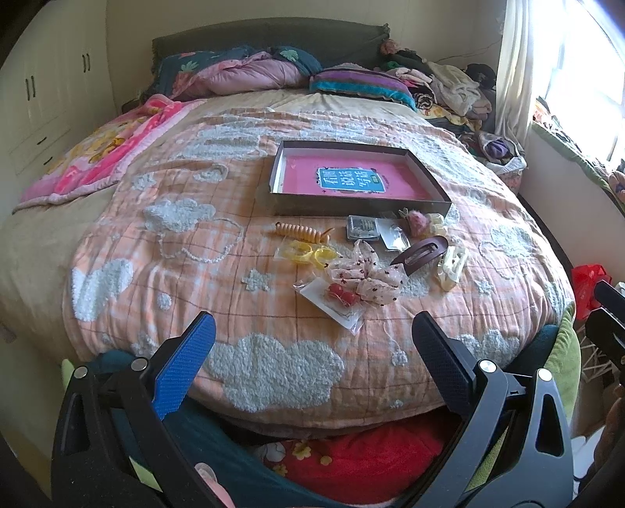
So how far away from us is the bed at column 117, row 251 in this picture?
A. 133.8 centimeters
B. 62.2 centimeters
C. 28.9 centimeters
C
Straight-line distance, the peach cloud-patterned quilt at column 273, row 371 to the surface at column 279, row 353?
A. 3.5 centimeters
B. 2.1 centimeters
B
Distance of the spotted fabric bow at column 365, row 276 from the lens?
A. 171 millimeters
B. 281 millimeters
B
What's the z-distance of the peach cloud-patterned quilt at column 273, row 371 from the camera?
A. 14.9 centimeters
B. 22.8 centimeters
B
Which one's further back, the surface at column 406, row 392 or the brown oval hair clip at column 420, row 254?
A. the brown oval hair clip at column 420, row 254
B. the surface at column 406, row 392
A
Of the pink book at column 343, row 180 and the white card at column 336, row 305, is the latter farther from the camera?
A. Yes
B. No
B
